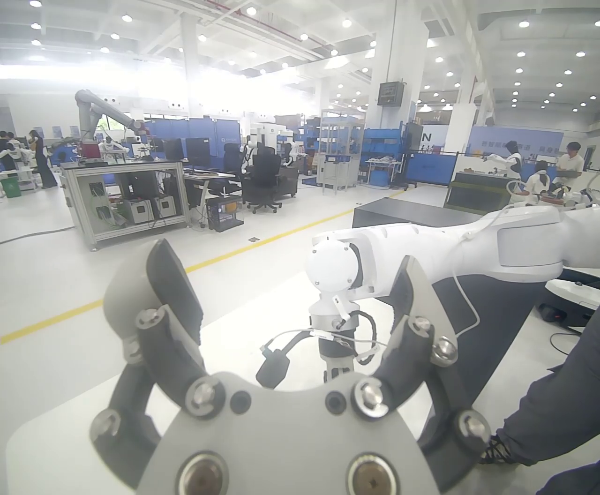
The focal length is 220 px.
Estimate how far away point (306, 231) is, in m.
3.251
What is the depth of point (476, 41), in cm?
527.2
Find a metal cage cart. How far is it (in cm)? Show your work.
Location: (340, 138)
Endpoints: (318, 150), (360, 155)
Apparent span = √((360 − 318)² + (155 − 150)²) = 42 px
Actual span ≈ 109.1 cm
Distance = focal length × actual span / apparent span = 220 × 109.1 / 42 = 571.5 cm
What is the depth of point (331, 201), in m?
4.872
